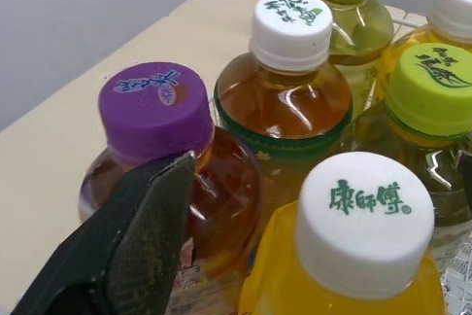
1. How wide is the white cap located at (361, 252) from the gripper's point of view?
27 millimetres
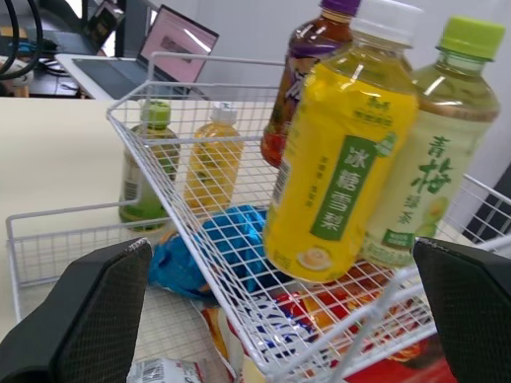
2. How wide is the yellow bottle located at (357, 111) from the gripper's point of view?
59 millimetres
